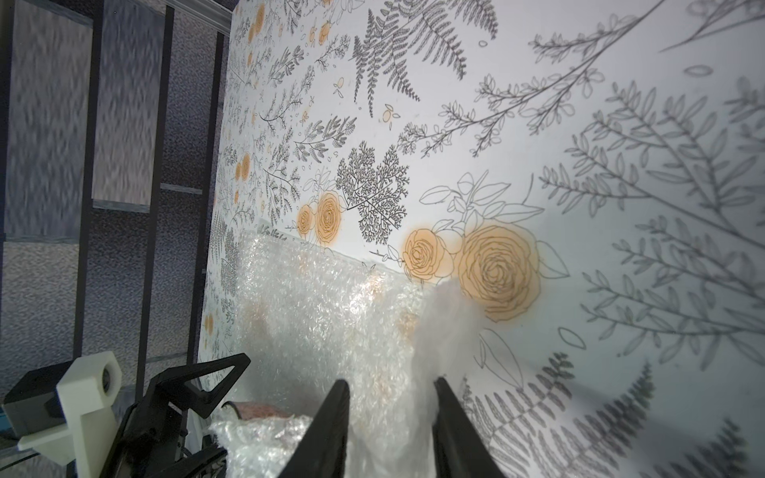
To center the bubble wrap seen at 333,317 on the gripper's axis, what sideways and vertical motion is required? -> Move the gripper 4.2 centimeters left and 5.4 centimeters down.
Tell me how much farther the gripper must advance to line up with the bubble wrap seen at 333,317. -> 9.8 centimeters along the approach axis.
